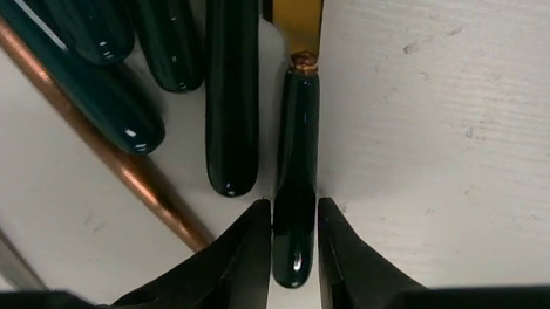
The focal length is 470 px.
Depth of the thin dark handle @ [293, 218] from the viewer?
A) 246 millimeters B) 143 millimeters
B) 143 millimeters

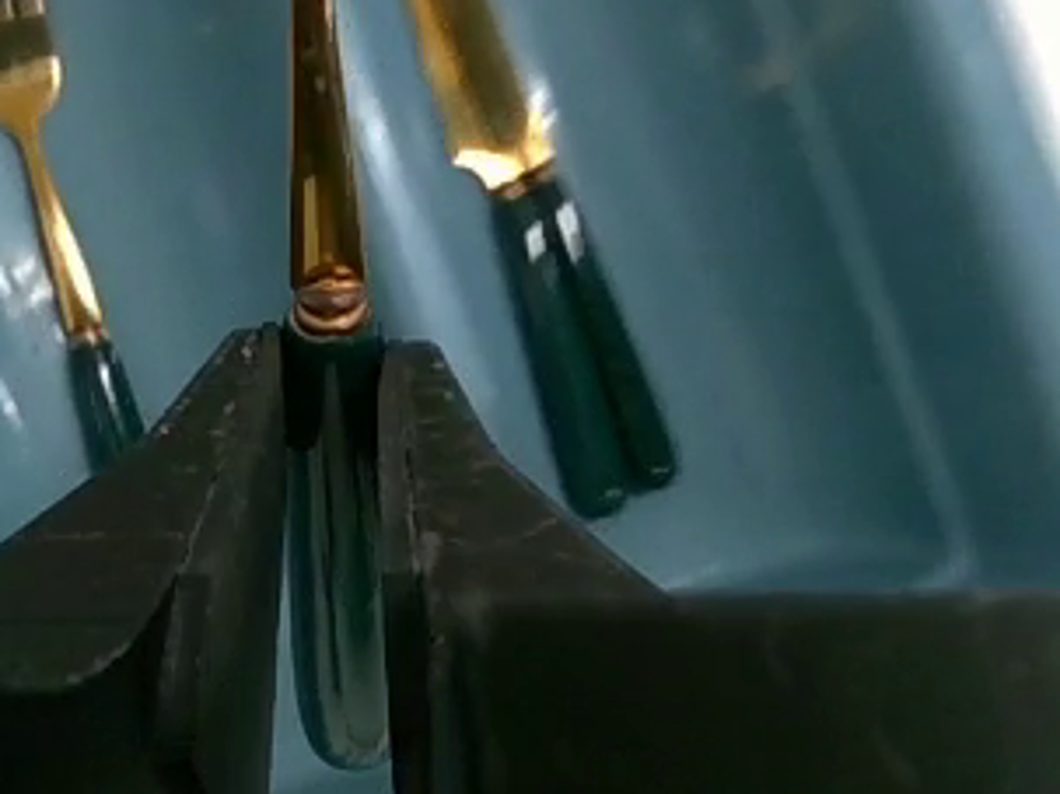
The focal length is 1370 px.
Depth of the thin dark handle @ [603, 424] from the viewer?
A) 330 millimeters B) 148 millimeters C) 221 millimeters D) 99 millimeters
A) 330 millimeters

